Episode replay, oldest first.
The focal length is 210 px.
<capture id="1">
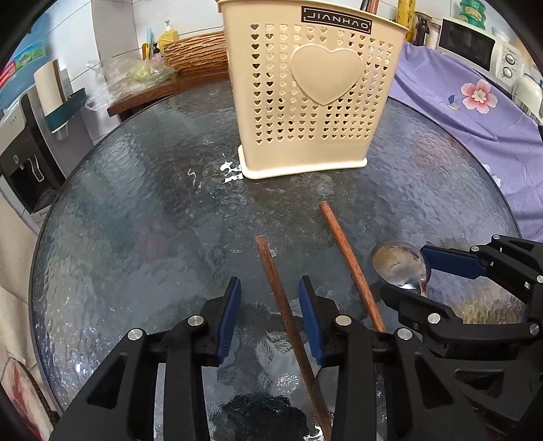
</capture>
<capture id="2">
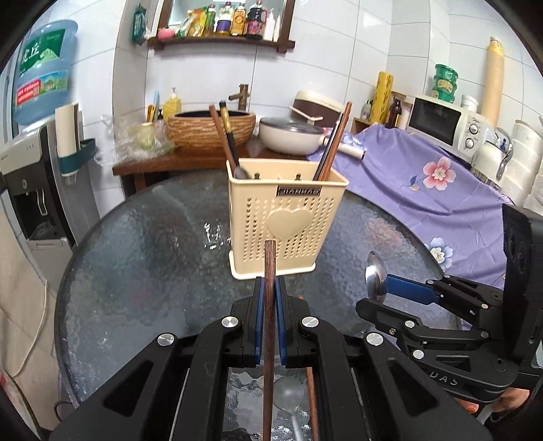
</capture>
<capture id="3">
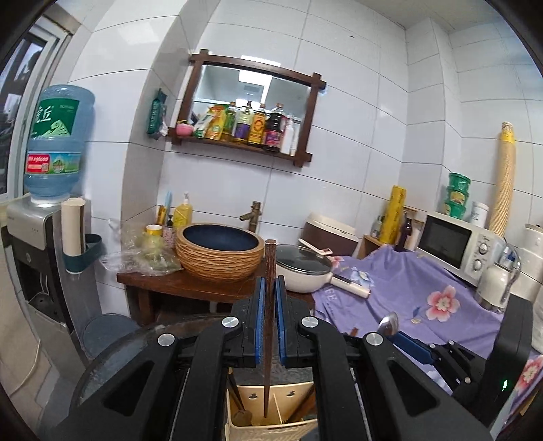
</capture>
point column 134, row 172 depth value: 0.68 metres
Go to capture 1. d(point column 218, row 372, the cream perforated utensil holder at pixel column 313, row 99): 0.19 metres
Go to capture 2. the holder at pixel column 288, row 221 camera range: 0.25 metres
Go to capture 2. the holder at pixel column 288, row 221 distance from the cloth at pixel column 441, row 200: 0.75 metres
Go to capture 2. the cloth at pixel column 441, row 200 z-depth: 0.62 metres
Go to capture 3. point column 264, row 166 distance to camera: 1.08 metres
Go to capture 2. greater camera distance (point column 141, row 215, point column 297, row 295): point column 141, row 215
